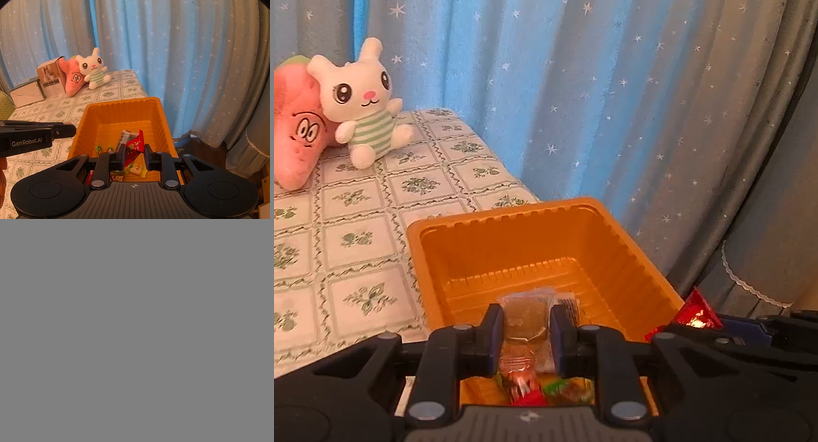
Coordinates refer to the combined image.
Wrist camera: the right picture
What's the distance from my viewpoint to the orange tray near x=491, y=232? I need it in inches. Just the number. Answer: 13.7
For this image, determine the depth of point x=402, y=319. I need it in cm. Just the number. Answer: 30.1
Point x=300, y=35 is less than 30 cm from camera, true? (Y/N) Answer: N.
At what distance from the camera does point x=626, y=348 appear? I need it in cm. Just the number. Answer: 8.9
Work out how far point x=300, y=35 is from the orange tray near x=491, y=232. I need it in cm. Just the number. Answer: 57.2
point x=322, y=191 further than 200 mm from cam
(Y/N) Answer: Y.
